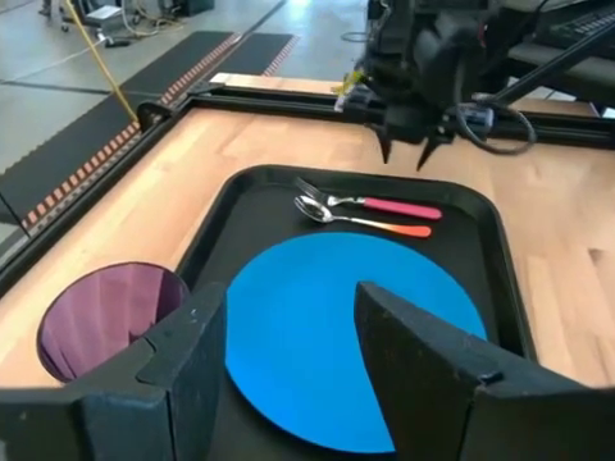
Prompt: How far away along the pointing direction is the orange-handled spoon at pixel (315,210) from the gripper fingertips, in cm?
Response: About 42.7 centimetres, forward only.

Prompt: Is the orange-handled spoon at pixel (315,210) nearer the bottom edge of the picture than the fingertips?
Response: No.

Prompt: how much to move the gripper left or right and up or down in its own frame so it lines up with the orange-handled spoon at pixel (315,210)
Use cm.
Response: The sideways and vertical offset from the gripper's axis to the orange-handled spoon at pixel (315,210) is 6.9 centimetres to the right and 10.1 centimetres down.

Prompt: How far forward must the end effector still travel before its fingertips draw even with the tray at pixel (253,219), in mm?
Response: About 432 millimetres.

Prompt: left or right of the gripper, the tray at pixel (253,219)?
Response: left

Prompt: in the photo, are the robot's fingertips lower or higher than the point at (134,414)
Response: In the photo, the robot's fingertips appear higher than the point at (134,414).

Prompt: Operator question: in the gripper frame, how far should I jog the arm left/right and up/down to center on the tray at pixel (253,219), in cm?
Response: In the gripper's frame, pointing the fingers straight at the tray at pixel (253,219) calls for a shift of 1.4 centimetres to the left and 11.5 centimetres down.

